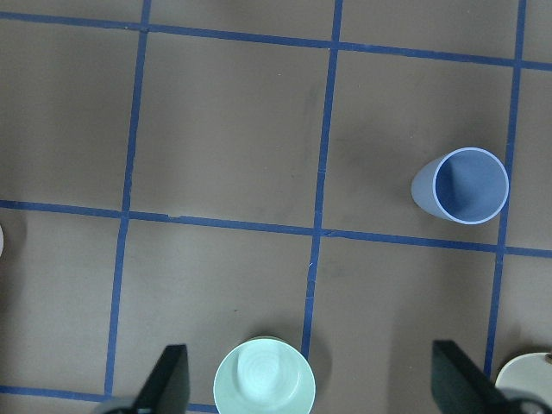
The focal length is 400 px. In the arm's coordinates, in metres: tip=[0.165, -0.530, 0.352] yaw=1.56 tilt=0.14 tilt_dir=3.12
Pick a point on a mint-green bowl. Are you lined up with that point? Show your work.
Mint-green bowl: at (263, 379)
Going straight down, the gripper lands at: (288, 266)
Gap right in the image ≈ -0.035 m
Gap up in the image ≈ -0.144 m
Image right, in the arm's axes = (cos(yaw), sin(yaw)) = (cos(1.56), sin(1.56)) = (0.011, 1.000)
Image up, in the arm's axes = (-sin(yaw), cos(yaw)) = (-1.000, 0.011)
Move = gap right * image right + gap up * image up = -0.035 * (0.011, 1.000) + (-0.144) * (-1.000, 0.011) = (0.144, -0.037) m
Target = tip + move = (0.165, -0.530) + (0.144, -0.037) = (0.309, -0.567) m
Distance to move = sqrt(0.144^2 + (-0.037)^2) = 0.149 m
Lined up (within 0.02 m)? 0.149 >= 0.02, so no
